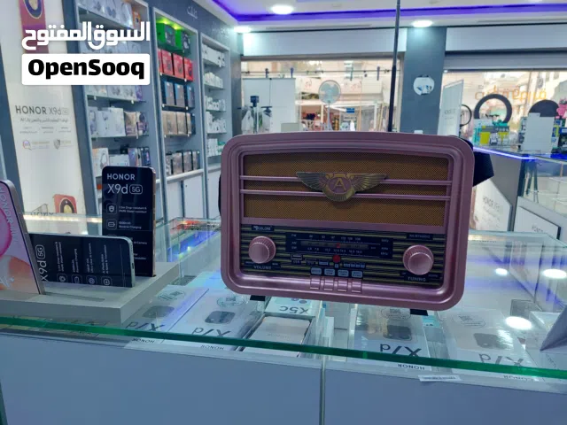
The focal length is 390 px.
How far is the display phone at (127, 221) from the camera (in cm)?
55.2
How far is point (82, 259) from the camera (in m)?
0.51
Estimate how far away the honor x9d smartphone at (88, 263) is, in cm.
51.6
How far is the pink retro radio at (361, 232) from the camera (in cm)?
54.1
